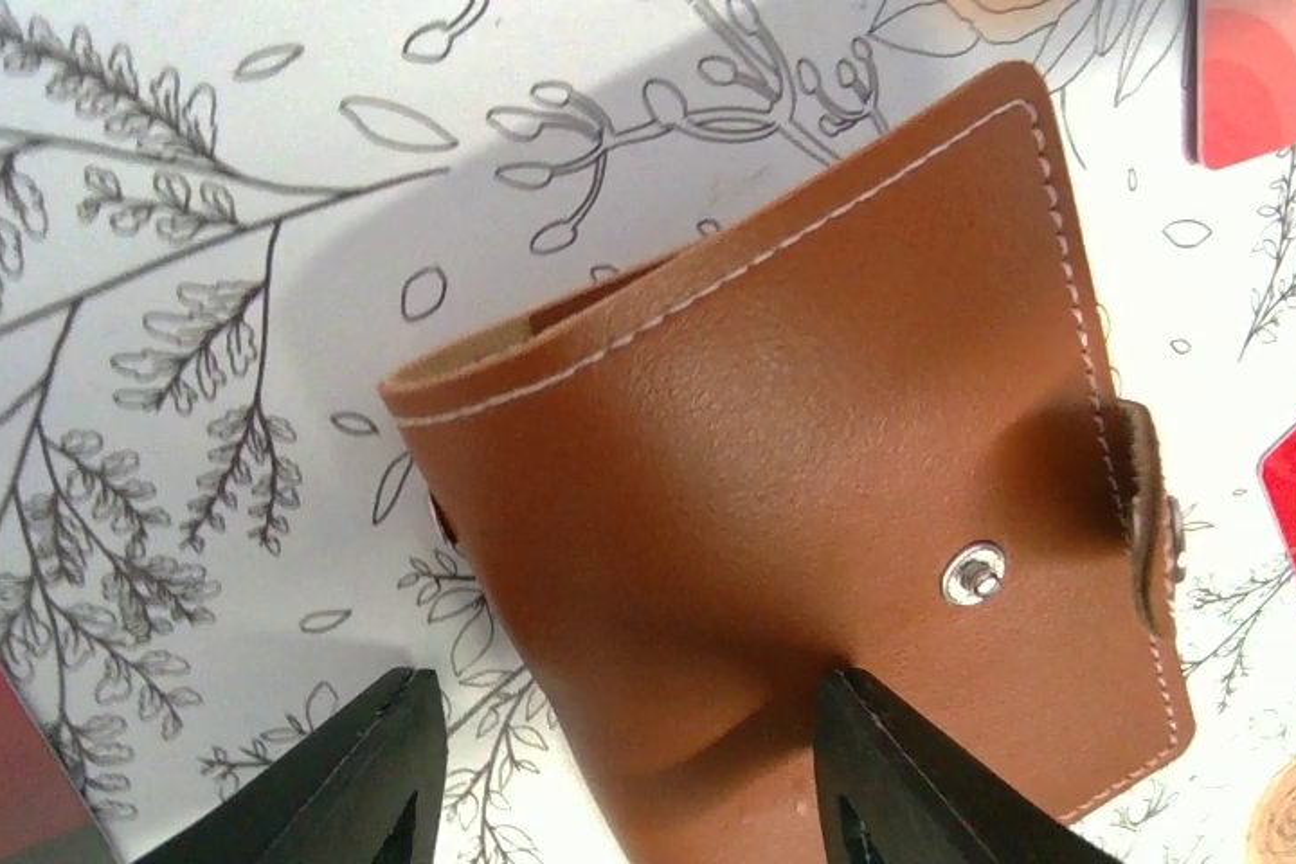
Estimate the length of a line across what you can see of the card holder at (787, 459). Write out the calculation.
Real size ≈ 7.5 cm
Opposite edges: (546, 691), (1119, 400)
Size in the image = √((1119 − 546)² + (691 − 400)²) = 643 px
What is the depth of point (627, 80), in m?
0.086
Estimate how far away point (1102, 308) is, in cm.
11.5
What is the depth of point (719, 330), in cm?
7.6
